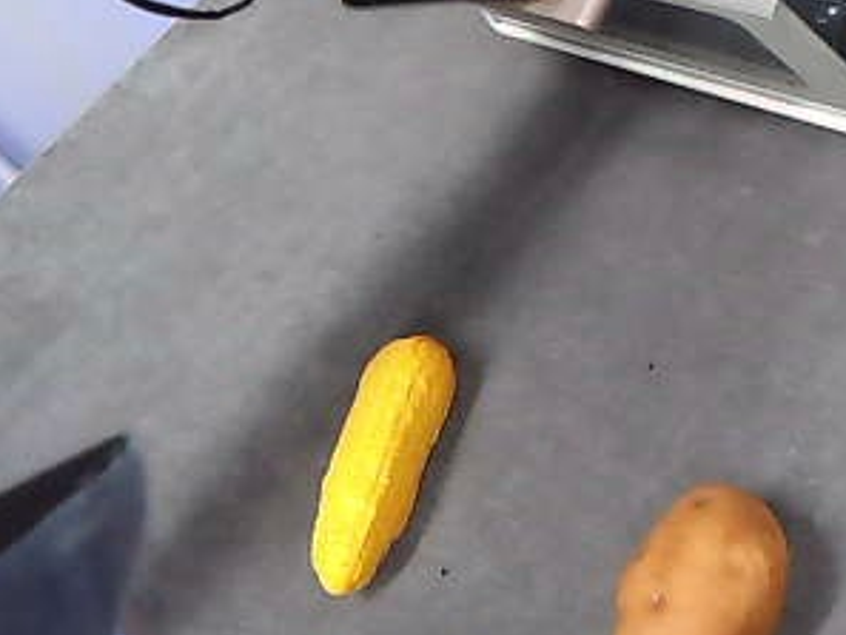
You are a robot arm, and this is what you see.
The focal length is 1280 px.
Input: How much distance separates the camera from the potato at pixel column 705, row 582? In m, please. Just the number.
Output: 0.097
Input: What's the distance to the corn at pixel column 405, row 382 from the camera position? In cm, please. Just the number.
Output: 64.2
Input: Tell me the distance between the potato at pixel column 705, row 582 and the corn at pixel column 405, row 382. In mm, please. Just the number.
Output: 558
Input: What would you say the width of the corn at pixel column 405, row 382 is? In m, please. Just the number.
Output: 0.043
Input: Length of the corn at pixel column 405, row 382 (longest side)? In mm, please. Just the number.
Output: 132
